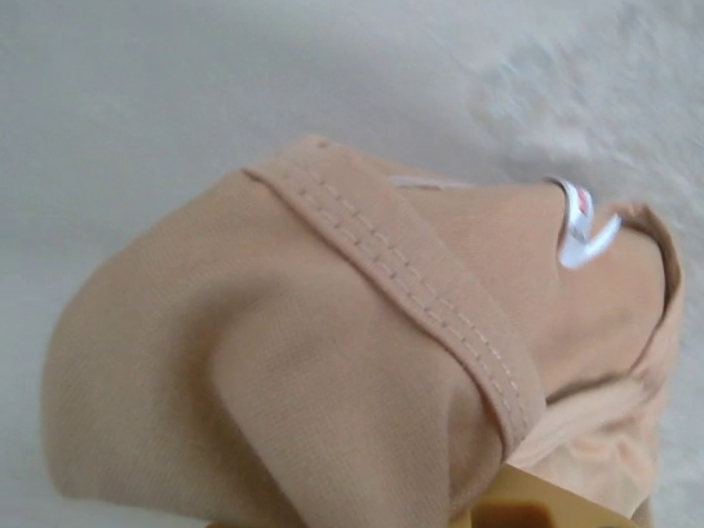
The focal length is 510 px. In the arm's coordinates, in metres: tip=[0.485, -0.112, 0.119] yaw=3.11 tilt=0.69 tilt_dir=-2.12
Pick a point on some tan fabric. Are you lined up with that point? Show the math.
Tan fabric: at (323, 351)
Where the gripper would land if lowered vertically: (309, 412)
Error right in the image ≈ -0.023 m, ignoring height (the point only appears right of the landing spot because of the viewpoint)
Error up in the image ≈ 0.022 m
Image right, in the arm's axes = (cos(yaw), sin(yaw)) = (cos(3.11), sin(3.11)) = (-1.000, 0.032)
Image up, in the arm's axes = (-sin(yaw), cos(yaw)) = (-0.032, -1.000)
Move = error right * image right + error up * image up = -0.023 * (-1.000, 0.032) + 0.022 * (-0.032, -1.000) = (0.022, -0.023) m
Goal = tip + move = (0.485, -0.112) + (0.022, -0.023) = (0.507, -0.135) m
Distance to move = sqrt(0.022^2 + (-0.023)^2) = 0.032 m
Lined up (within 0.02 m)? 0.032 >= 0.02, so no
